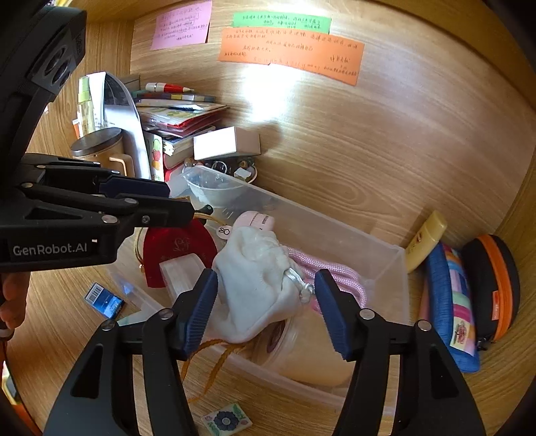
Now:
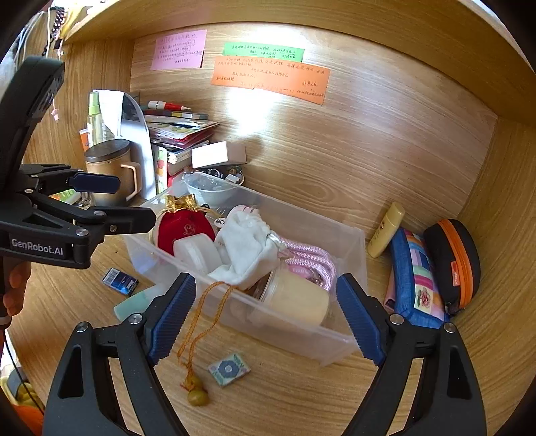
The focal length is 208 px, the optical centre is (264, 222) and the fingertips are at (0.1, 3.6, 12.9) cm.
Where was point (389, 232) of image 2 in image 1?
[427, 247]
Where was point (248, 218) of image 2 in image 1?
[257, 241]
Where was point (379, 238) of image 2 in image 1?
[414, 252]
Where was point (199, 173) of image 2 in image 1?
[201, 167]
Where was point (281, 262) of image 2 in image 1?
[302, 304]
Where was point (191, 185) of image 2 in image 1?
[191, 181]
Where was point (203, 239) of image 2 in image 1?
[196, 265]
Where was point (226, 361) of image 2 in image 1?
[224, 412]
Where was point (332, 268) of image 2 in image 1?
[362, 293]
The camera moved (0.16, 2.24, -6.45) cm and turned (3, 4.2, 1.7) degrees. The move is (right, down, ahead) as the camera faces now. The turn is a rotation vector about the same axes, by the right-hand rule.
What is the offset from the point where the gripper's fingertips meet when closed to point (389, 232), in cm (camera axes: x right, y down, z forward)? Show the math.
Same point in image 1: (427, 247)
Lens distortion: too large to triangulate
Depth: about 29.3 cm
Right of the camera: about 20.3 cm
Down from the camera: about 1.6 cm
Offset = (right, down, depth) - fingertips = (20.3, 1.6, 29.3) - (0.1, 3.6, 12.9) = (20.2, -2.0, 16.4) cm
Between the fingers? no
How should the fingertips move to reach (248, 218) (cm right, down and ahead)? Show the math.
Same point in image 1: (257, 241)
Lens distortion: small
Without the rotation = (257, 241) rotated by (-3, -4.2, -1.7) degrees = (242, 253)
Shift in y = 253 - 218 = 35 px
Pixels from centre = 253 - 222 = 31 px
Depth = (focal length * move down - pixels from centre * move ahead) / shift = (208 * 2.24 - 31 * (-6.45)) / 35 = (465.92 - (-199.95)) / 35 = 665.87 / 35 = 19.0 cm
Right of the camera = (x - centre x) * depth / focal length = (248 - 264) * 19.0 / 208 = -1.5 cm
Down from the camera = (y - centre y) * depth / focal length = (218 - 222) * 19.0 / 208 = -0.4 cm
Offset = (right, down, depth) - fingertips = (-1.5, -0.4, 19.0) - (0.1, 3.6, 12.9) = (-1.6, -4.0, 6.1) cm
Between the fingers? no
